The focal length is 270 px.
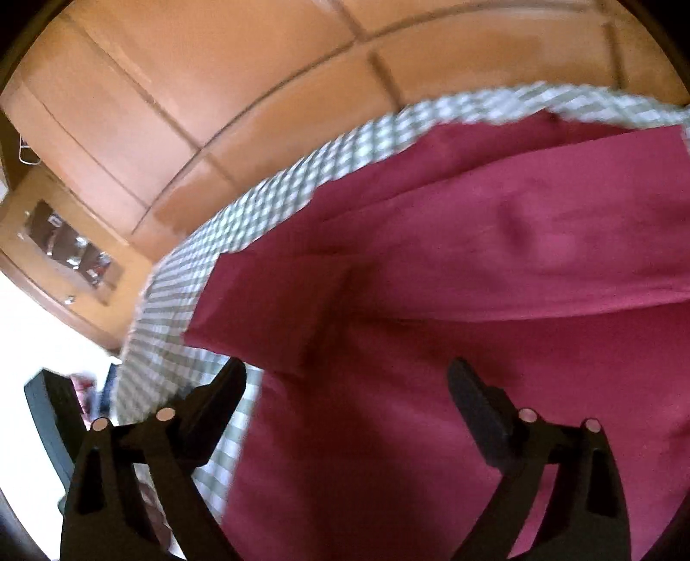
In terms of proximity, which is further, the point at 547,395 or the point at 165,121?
the point at 165,121

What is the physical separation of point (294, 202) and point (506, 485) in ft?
1.166

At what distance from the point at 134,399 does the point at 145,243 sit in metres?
0.738

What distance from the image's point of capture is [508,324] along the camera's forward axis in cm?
12.1

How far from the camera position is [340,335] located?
0.181 meters

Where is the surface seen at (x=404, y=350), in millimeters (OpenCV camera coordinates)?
(36, 36, 149)

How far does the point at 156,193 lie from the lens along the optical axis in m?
0.571

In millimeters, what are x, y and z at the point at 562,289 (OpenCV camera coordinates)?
(115, 1, 104)

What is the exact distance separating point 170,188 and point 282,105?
410 millimetres

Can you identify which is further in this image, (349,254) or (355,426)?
(349,254)

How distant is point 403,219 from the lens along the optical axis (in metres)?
0.186

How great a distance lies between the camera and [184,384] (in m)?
0.290

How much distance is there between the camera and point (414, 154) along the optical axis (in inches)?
8.51

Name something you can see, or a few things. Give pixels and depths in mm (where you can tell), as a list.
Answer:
- wooden cabinet (65, 241)
- checked cloth (181, 302): 417 mm
- dark chair (52, 410)
- garment (475, 302): 137 mm

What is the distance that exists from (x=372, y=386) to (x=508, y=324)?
0.279ft

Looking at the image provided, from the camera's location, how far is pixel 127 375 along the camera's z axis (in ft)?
1.449

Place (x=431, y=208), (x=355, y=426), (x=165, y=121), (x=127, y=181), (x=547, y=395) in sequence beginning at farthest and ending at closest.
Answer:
(x=127, y=181)
(x=165, y=121)
(x=431, y=208)
(x=355, y=426)
(x=547, y=395)

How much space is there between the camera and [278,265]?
0.807 feet
